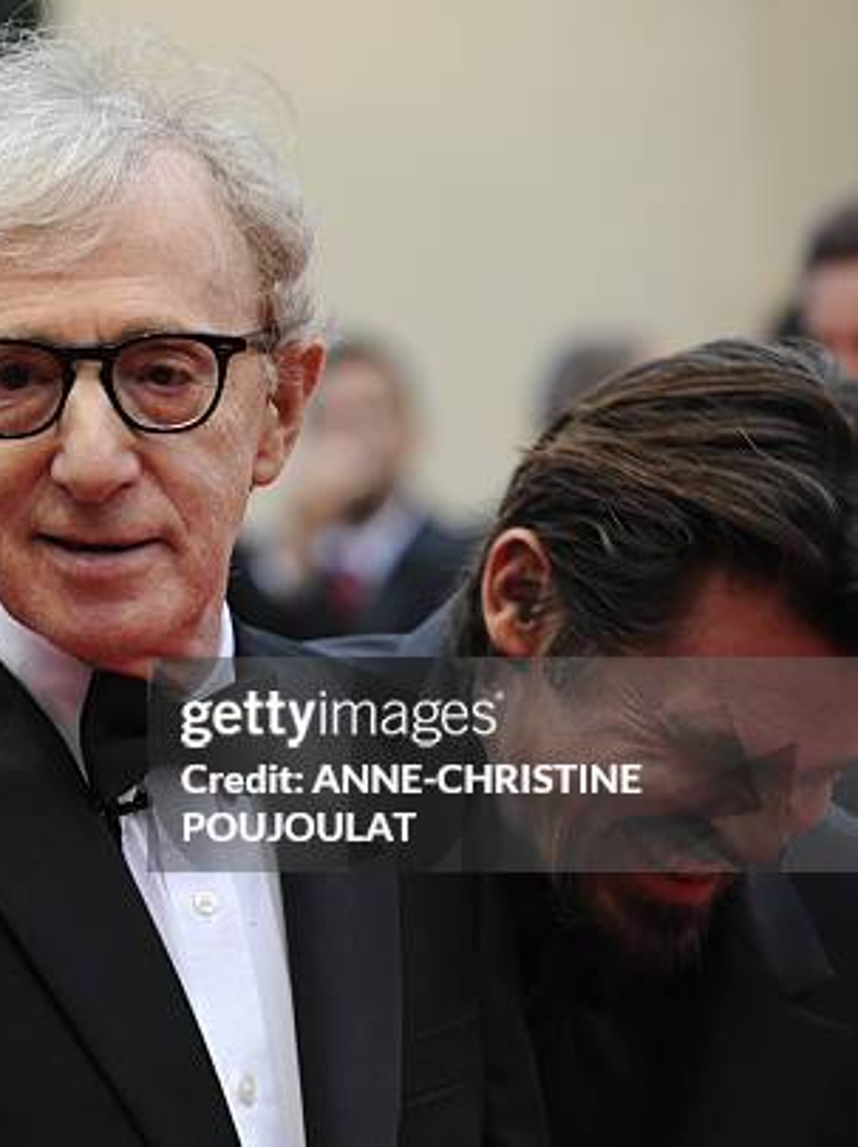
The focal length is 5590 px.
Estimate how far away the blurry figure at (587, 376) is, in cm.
1418.0
